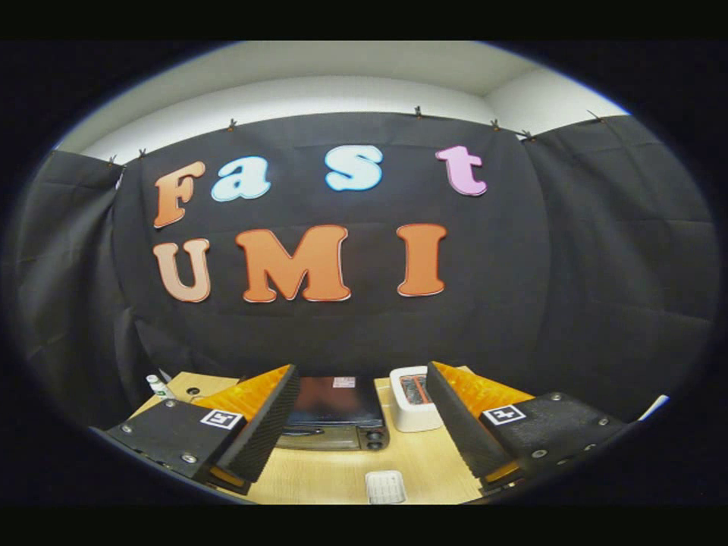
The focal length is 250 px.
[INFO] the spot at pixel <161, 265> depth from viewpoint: 722 millimeters
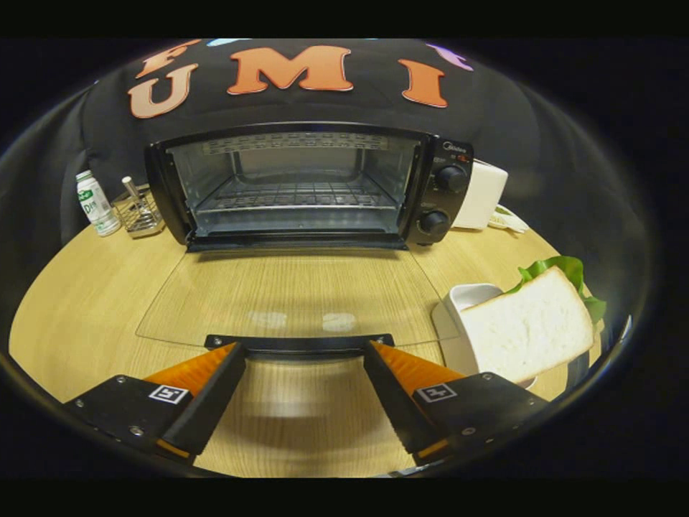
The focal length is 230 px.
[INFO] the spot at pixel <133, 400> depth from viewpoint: 45 millimeters
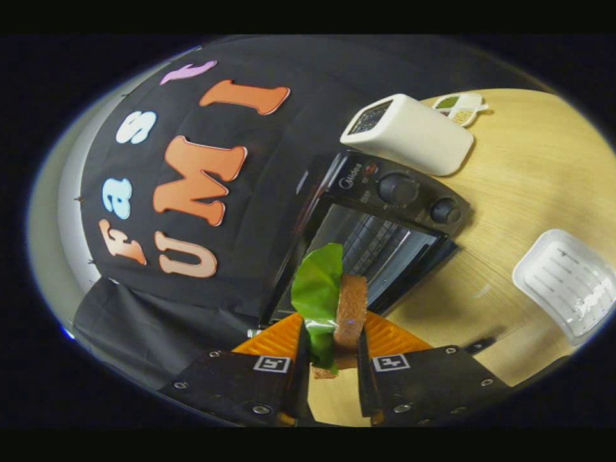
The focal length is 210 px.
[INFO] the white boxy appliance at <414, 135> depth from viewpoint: 244 millimeters
